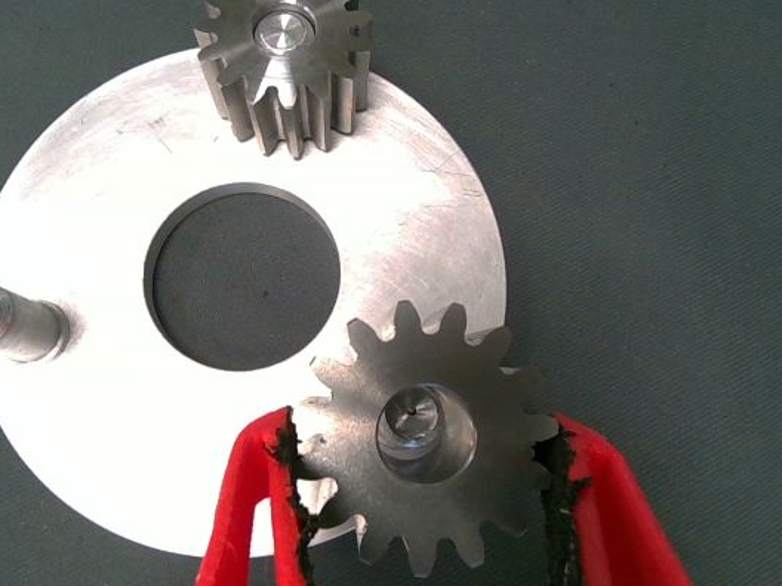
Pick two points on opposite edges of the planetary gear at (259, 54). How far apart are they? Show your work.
True span ~ 3.9 cm
Opposite edges: (200, 50), (367, 63)
Span in the image = sqrt((367 - 200)**2 + (63 - 50)**2) = 168 px
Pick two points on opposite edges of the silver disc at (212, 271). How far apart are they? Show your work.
True span ~ 13.4 cm
Opposite edges: (5, 432), (422, 110)
Span in the image = sqrt((422 - 5)**2 + (432 - 110)**2) = 527 px
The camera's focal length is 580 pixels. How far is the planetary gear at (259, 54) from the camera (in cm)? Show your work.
Depth = focal length * true span / span in the image = 580 * 3.9 / 168 = 13.5 cm
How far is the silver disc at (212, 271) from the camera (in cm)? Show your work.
Depth = focal length * true span / span in the image = 580 * 13.4 / 527 = 14.7 cm
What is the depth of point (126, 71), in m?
0.157
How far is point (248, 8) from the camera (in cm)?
13.6
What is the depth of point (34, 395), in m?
0.138
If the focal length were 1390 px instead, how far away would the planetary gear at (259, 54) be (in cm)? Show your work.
Depth = focal length * true span / span in the image = 1390 * 3.9 / 168 = 32.3 cm
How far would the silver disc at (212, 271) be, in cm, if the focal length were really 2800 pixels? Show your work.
Depth = focal length * true span / span in the image = 2800 * 13.4 / 527 = 71.2 cm
